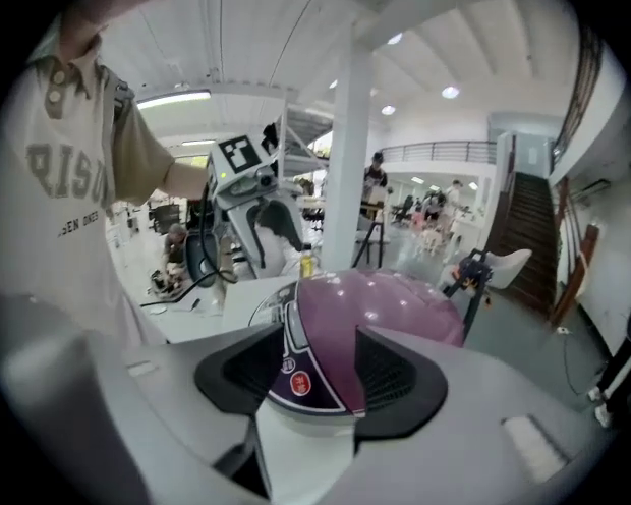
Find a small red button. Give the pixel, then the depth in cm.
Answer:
[300, 381], 12.5 cm

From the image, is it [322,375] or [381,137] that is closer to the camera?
[322,375]

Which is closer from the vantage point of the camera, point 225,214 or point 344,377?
point 344,377

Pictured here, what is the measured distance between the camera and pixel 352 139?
1.069 meters

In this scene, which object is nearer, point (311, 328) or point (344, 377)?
point (344, 377)

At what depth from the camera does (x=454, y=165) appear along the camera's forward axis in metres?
3.930

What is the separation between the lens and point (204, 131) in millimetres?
2845

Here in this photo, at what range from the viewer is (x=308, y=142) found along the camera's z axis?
6.157 feet

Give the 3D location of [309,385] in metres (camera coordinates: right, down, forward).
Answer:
(-0.006, 0.127, 0.121)

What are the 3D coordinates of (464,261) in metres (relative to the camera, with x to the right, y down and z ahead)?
(1.107, 0.069, 0.861)

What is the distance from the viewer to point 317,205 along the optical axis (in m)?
1.518

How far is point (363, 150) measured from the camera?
1140 millimetres

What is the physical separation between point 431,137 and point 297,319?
7647mm

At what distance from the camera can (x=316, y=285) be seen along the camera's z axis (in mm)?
249

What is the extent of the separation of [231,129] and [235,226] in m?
4.725

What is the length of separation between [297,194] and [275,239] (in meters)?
0.889

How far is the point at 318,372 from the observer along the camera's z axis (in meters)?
0.130

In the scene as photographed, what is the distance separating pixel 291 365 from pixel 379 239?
151.9cm
